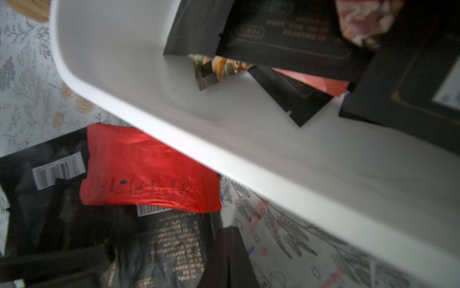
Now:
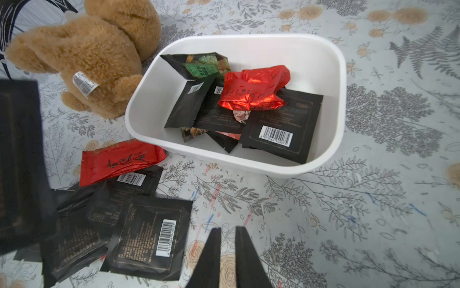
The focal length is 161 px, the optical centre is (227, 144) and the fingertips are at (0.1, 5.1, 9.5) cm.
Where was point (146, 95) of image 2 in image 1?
out of view
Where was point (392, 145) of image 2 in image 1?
out of view
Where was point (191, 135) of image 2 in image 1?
[214, 74]
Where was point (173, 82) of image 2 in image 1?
out of view
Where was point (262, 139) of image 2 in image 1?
[445, 107]
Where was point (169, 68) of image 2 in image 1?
out of view
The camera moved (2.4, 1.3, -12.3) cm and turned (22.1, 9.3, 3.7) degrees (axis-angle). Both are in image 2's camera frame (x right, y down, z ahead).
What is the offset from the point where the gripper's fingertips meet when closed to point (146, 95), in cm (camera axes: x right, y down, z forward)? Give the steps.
In image 1: out of view, so can't triangulate
Estimated depth ≈ 22.9 cm
Right of the camera ≈ -11.5 cm
Down from the camera ≈ -6.4 cm
From the fingertips = (right, down, depth) - fingertips = (-11.5, -6.4, 22.9) - (0.1, 5.1, 9.5) = (-11.6, -11.5, 13.4) cm
If I closed now, would that point be between the fingertips? no
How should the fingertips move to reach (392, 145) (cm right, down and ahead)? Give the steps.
In image 1: out of view, so can't triangulate
Estimated depth ≈ 18.2 cm
Right of the camera = (x - centre x) × depth / focal length = (392 - 227) × 18.2 / 161 = 18.7 cm
Down from the camera = (y - centre y) × depth / focal length = (145 - 144) × 18.2 / 161 = 0.1 cm
From the fingertips = (right, down, depth) - fingertips = (18.7, 0.1, 18.2) - (0.1, 5.1, 9.5) = (18.6, -5.0, 8.7) cm
If I closed now, would that point be between the fingertips? no
